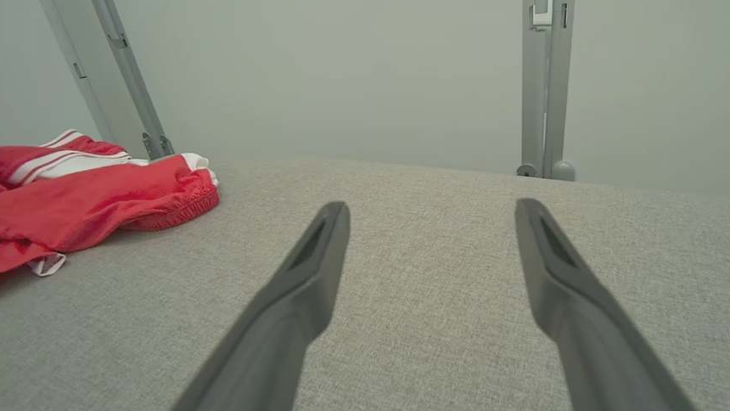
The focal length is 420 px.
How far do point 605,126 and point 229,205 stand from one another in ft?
1.91

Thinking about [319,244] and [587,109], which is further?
[587,109]

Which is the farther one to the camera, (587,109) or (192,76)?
(192,76)

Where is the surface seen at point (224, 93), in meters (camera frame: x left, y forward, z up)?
(0.332, 1.019, 0.267)

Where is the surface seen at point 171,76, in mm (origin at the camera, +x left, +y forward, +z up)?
(483, 1079, 326)

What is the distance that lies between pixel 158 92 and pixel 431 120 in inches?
30.41

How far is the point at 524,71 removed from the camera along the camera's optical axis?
25.59 inches

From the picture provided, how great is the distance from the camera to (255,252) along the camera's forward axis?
37.1 centimetres

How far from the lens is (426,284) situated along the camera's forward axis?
0.30m

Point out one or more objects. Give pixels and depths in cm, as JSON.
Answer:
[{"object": "garment", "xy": [43, 206], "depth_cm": 45.2}]

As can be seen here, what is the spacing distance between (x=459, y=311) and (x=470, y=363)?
40mm

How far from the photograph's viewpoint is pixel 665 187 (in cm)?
63.1

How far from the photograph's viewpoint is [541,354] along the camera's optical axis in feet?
0.76

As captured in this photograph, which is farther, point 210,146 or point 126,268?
point 210,146

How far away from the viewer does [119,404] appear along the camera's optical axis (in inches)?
10.59

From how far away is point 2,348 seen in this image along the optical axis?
0.34 metres

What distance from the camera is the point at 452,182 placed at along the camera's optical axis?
443mm

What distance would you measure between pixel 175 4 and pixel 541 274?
1.08 metres
